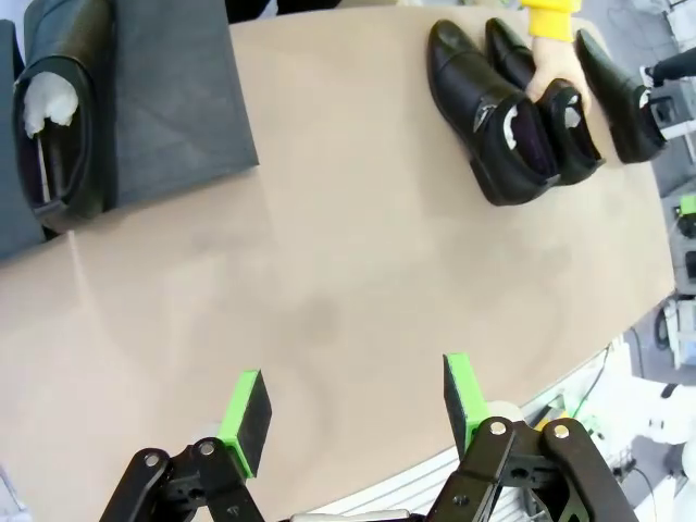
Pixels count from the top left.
Q1. Who's closer to the camera, the spot at pixel <623, 51> or the spot at pixel <643, 91>?
A1. The spot at pixel <643, 91>.

Q2. Who's closer to the camera, the spot at pixel <673, 328> or the matte-black stand at <175, 99>?
A2. The matte-black stand at <175, 99>.

Q3. Who's closer to the camera, the spot at pixel <670, 357> or the spot at pixel <147, 400>?
A3. The spot at pixel <147, 400>.

Q4. Who's closer to the camera, the spot at pixel <527, 405> or the spot at pixel <189, 234>?
A4. The spot at pixel <189, 234>.

Q5. Estimate how far the spot at pixel <623, 51> lies from the matte-black stand at <175, 99> in the physical scene.
A5. 122.6 inches.

Q6. Measure the spot at pixel <189, 234> to the spot at pixel <147, 400>, straight line.
A6. 7.5 inches.

